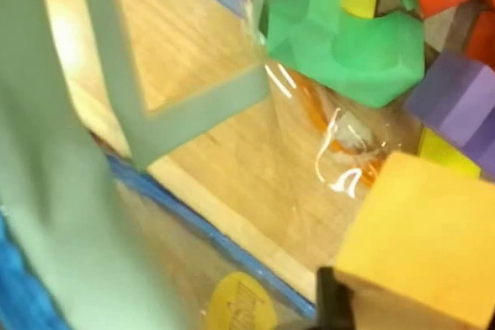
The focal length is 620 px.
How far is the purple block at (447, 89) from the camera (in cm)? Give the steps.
Real size: about 3.8 cm
Opposite edges: (426, 72), (485, 118)
Size in the image = sqrt((485 - 426)^2 + (118 - 72)^2) = 75 px
Distance = focal length * real size / size in the image = 620 * 3.8 / 75 = 31.4 cm
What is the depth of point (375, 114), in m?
0.35
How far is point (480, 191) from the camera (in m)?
0.15
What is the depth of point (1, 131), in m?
0.15
